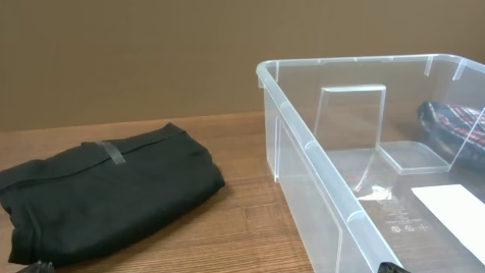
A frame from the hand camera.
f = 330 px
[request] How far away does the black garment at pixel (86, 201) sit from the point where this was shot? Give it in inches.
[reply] Maybe 13.6 inches.
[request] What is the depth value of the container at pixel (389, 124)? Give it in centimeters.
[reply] The depth is 49.0 centimeters.
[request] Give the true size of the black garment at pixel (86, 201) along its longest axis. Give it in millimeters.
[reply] Roughly 221 millimeters.
